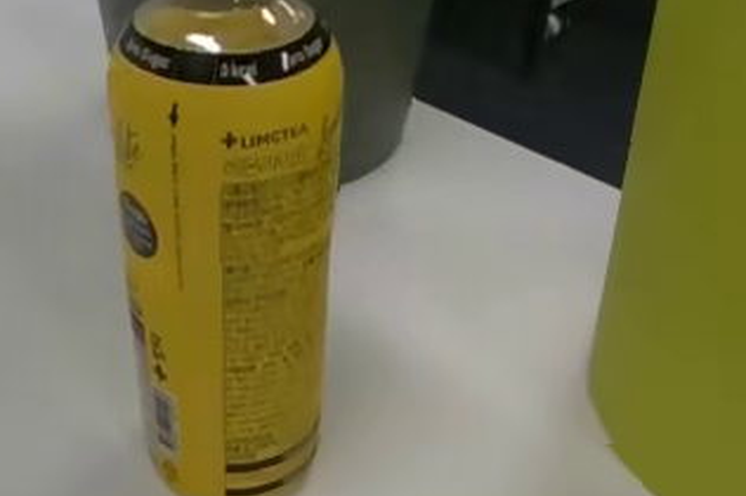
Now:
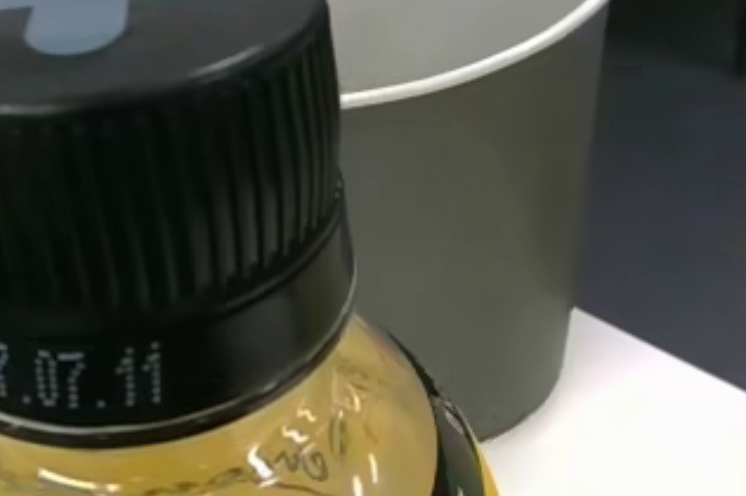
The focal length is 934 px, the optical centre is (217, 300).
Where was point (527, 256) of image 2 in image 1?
out of view
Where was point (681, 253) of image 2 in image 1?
hidden
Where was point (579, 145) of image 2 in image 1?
out of view
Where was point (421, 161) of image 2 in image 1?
out of view
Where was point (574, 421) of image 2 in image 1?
[413, 180]
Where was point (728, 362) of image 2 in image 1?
hidden
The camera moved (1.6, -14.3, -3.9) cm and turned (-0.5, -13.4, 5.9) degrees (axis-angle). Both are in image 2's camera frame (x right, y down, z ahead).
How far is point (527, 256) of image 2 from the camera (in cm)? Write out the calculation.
Match in image 1: out of view, so can't triangulate
Depth ≈ 40.5 cm
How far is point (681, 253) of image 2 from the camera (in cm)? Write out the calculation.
Match in image 1: hidden, so can't triangulate
Depth ≈ 154.6 cm
